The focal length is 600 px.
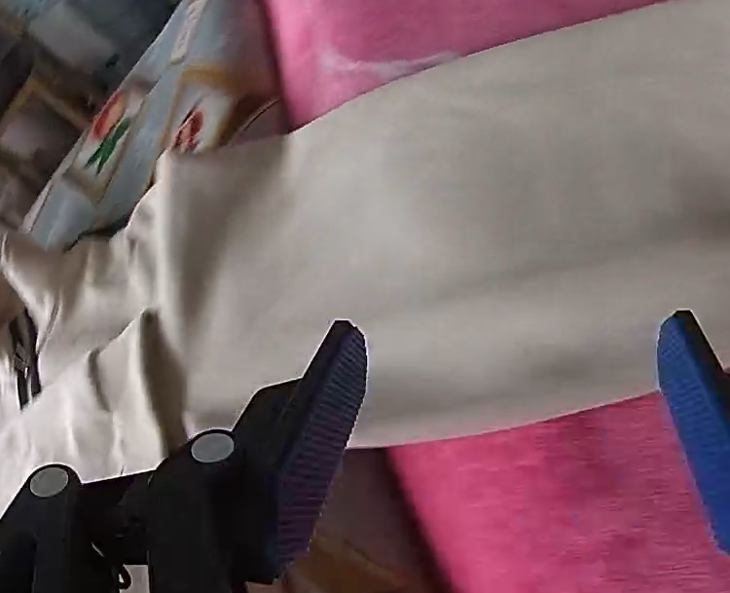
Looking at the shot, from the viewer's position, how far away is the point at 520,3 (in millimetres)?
251

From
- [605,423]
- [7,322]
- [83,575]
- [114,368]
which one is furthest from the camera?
[7,322]

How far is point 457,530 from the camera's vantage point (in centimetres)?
21.4

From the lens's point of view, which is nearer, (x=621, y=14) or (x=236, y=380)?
(x=621, y=14)

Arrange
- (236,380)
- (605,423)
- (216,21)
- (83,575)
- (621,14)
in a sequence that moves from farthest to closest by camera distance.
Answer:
(216,21) → (236,380) → (621,14) → (605,423) → (83,575)

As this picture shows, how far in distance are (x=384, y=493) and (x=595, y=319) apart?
0.119 metres

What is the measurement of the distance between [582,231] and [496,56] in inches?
3.89

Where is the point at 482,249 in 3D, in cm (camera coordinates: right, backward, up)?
(4.4, -21.9, 1.7)

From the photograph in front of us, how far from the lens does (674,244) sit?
0.178 metres

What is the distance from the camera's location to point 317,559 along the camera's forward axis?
234 millimetres

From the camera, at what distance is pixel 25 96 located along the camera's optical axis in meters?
1.192

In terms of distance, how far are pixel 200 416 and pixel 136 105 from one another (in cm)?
35.5

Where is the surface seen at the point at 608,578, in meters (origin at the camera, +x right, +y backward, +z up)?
(0.068, -0.159, -0.090)

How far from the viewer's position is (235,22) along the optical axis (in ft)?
1.327

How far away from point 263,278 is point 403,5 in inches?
6.35

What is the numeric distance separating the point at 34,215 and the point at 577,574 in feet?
2.035

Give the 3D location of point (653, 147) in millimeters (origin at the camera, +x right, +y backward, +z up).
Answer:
(104, -193, 52)

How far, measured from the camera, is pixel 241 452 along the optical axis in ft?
0.275

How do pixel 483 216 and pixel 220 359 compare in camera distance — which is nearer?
pixel 483 216

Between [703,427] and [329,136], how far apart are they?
245mm

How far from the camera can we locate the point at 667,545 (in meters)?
0.151

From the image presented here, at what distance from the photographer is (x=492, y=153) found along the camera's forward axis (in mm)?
231

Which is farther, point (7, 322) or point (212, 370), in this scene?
point (7, 322)
